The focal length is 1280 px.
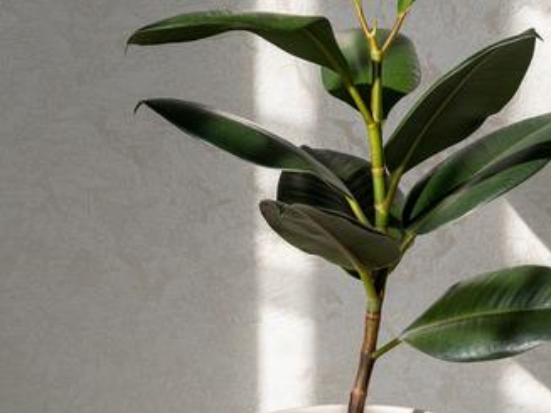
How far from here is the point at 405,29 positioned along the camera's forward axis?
1.22 metres

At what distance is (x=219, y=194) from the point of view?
1226 mm

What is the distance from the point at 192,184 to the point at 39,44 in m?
0.19

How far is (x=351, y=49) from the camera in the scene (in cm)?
99

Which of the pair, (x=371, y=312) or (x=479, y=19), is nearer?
(x=371, y=312)

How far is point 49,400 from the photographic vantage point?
1226 mm

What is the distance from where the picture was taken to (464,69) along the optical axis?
2.89ft

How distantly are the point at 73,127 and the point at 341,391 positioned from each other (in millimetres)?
364

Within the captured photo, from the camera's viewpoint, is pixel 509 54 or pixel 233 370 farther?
pixel 233 370

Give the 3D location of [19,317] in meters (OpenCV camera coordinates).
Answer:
(-0.25, 0.11, 1.22)

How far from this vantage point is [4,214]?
3.95 feet

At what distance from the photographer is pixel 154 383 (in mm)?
1236

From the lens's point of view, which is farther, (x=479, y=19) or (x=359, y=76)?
(x=479, y=19)

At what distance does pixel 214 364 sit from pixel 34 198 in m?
0.24

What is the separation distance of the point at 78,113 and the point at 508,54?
0.47m

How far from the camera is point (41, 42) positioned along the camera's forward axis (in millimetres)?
1191

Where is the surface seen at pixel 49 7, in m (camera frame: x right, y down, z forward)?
(-0.21, -0.18, 1.19)

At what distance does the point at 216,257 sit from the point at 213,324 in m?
0.07

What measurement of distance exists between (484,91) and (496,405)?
484mm

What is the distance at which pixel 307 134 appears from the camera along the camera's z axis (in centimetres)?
123

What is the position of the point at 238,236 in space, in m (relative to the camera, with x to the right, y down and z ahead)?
(-0.04, 0.03, 1.23)
